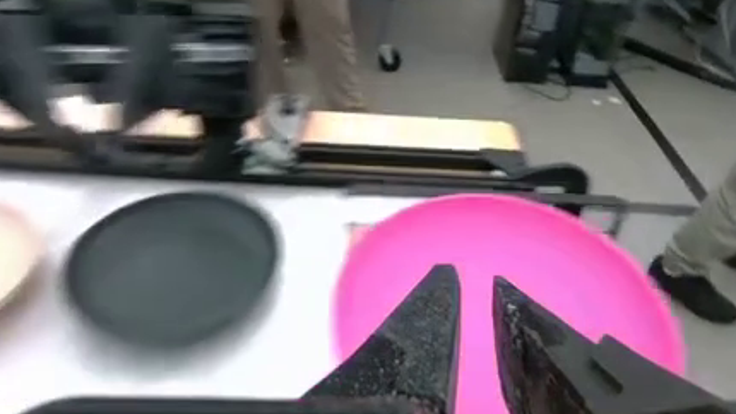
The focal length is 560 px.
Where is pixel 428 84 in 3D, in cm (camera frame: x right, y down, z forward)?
(28.1, -55.9, 250.4)

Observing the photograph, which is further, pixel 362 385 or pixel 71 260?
pixel 71 260

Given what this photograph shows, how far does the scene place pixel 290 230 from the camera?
1.957ft

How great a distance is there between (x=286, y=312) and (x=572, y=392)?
0.468 m

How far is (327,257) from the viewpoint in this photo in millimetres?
567

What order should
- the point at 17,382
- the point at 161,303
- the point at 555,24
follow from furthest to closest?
the point at 555,24 > the point at 161,303 > the point at 17,382

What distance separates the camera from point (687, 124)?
2361 millimetres

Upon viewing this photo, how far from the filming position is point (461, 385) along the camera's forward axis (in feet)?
0.986

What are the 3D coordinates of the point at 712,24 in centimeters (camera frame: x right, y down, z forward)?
(195.0, -103.0, 294.0)

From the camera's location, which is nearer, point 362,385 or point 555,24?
point 362,385

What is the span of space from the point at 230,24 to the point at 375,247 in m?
0.163

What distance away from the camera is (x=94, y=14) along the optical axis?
300 mm

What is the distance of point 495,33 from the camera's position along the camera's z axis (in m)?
2.882

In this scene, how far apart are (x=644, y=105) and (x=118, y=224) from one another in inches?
97.62

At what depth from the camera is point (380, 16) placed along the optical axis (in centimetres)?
300.5

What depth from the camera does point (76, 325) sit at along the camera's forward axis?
498 mm

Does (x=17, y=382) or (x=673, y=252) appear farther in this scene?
(x=673, y=252)

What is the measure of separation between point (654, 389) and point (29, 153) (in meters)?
0.740

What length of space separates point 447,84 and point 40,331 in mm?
2221

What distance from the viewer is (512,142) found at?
74.3 centimetres

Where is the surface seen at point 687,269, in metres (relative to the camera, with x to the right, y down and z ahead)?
(0.900, 0.177, 1.496)

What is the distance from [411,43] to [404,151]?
225.8 cm

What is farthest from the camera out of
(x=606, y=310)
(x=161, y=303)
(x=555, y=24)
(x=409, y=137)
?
(x=555, y=24)
